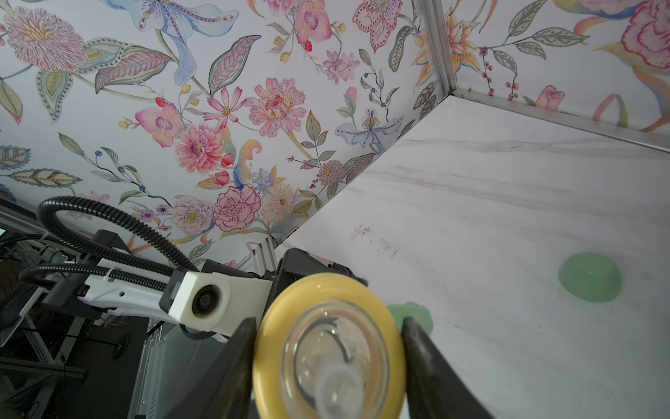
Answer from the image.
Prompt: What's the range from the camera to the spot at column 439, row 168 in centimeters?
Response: Around 58.2 cm

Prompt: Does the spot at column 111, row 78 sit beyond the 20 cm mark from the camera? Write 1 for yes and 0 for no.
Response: 1

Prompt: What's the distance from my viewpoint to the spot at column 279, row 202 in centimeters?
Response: Around 75.2 cm

